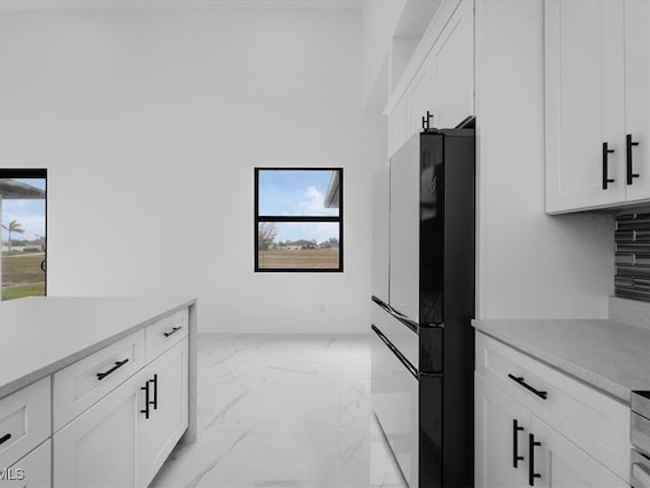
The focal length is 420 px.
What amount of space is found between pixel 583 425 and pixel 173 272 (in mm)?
4763

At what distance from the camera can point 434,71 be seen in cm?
223

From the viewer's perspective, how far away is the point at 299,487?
1.93 metres

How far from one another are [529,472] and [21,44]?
6.62m

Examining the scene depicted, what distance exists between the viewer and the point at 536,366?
1203mm

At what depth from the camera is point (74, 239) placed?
5.11 meters

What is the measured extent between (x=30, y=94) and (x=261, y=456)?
5315mm

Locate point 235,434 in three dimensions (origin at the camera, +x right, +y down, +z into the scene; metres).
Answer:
(-0.51, 1.09, 2.40)

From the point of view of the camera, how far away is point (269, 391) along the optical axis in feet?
10.2

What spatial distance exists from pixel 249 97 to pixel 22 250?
3.48 meters

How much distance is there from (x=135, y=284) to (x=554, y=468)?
493 centimetres

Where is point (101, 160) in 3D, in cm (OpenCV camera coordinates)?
(-277, -103, 511)

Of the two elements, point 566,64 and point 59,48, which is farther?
point 59,48

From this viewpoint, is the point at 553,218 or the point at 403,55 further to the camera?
the point at 403,55

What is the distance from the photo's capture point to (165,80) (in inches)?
201

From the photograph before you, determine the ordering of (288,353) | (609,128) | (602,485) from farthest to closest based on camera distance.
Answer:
(288,353), (609,128), (602,485)

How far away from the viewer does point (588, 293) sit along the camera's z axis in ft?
5.38

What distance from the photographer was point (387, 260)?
2206 mm

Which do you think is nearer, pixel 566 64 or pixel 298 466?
pixel 566 64

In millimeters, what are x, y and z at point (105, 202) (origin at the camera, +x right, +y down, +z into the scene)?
(-2714, -508, 5111)

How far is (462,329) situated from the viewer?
5.33 ft

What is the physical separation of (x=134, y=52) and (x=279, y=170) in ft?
7.55

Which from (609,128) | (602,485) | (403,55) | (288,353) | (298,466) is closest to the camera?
(602,485)
